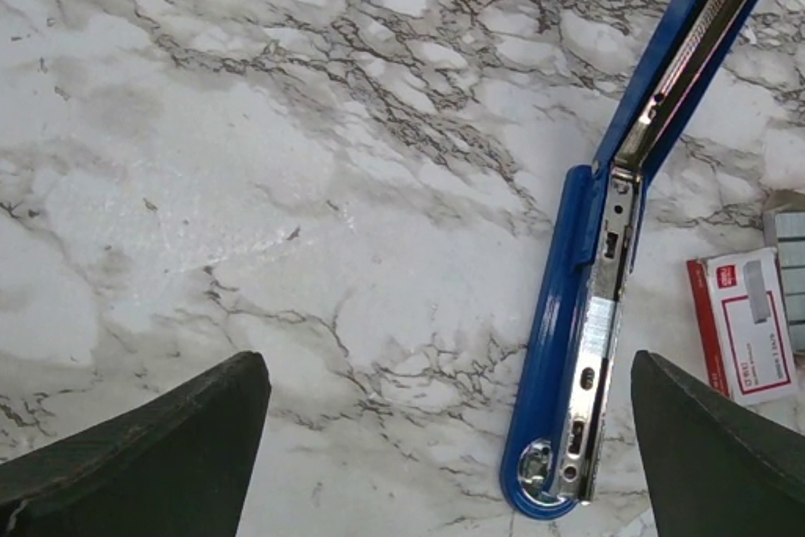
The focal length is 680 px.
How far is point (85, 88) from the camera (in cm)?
26.2
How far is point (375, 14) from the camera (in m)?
0.292
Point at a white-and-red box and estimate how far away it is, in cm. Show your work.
Position in the image: (735, 280)
Edges: (702, 336), (784, 322)
Span in pixels = √((784 - 702)² + (336 - 322)²) = 83 px
Actual span ≈ 3.9 cm
Depth = focal length · actual span / span in pixels = 680 · 3.9 / 83 = 32.0 cm
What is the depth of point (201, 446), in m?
0.111
